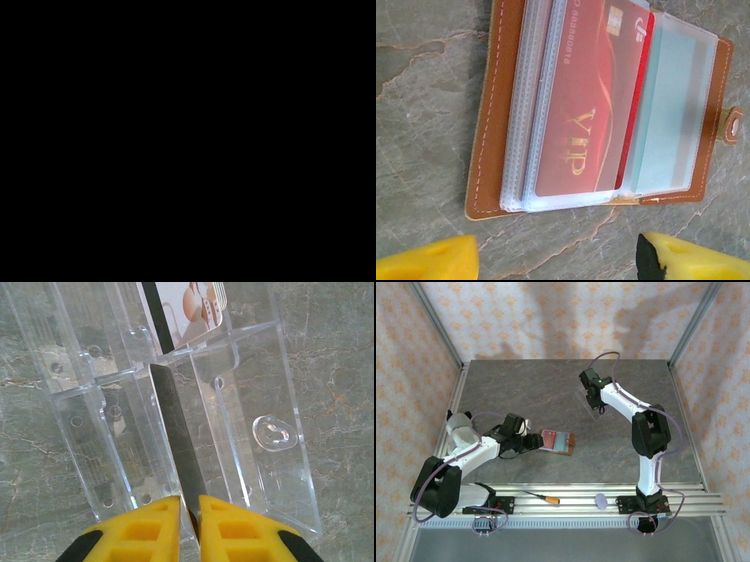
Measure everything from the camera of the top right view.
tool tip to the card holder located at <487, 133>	1.9 in
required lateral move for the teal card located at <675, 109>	Right
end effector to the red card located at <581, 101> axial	2.0 in
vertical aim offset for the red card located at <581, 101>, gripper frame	Up by 1.1 in
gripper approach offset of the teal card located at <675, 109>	3.6 in
